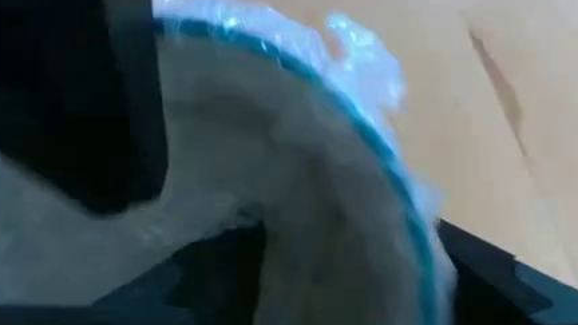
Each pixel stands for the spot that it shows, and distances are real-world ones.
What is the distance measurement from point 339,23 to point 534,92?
7.9 cm

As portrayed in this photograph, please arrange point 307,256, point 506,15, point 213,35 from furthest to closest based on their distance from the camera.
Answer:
point 506,15
point 307,256
point 213,35

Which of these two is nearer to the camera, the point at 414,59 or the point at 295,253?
the point at 295,253

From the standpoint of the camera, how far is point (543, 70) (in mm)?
164

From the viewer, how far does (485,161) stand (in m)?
0.167

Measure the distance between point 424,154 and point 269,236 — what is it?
0.308 feet

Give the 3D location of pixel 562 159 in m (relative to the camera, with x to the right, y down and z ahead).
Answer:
(0.104, -0.001, 0.166)

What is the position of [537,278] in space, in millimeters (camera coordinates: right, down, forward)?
(38, 18, 67)

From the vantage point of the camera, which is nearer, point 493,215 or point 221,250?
point 221,250

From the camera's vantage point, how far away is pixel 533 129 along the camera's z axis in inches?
6.51

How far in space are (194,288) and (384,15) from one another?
0.135 metres

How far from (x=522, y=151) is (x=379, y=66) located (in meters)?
0.064

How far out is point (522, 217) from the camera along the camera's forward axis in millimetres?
168

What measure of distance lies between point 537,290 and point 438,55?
120mm

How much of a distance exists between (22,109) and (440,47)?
148mm

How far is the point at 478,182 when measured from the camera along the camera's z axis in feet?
0.550

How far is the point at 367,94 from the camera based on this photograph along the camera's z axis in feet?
0.547

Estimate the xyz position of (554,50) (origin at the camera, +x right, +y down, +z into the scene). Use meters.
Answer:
(0.101, -0.043, 0.163)

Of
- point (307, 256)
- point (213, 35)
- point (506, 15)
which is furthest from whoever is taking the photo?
point (506, 15)

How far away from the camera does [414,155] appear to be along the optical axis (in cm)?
16.8

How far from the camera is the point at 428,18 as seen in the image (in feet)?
0.538

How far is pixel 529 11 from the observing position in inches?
6.39
